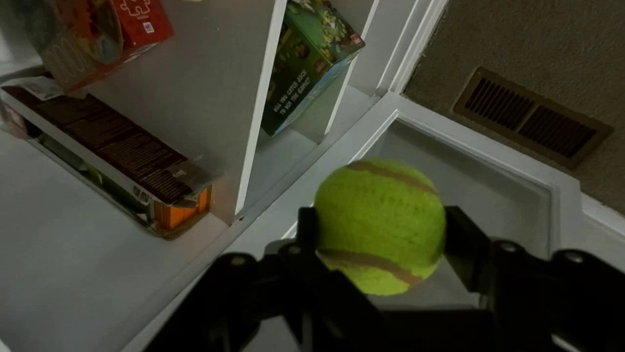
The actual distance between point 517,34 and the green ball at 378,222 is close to 88 cm.
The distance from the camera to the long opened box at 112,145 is 48 cm.
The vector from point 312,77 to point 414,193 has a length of 42 cm.
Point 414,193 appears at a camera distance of 15 cm.
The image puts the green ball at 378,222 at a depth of 14 cm.
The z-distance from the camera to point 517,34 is 82 cm.
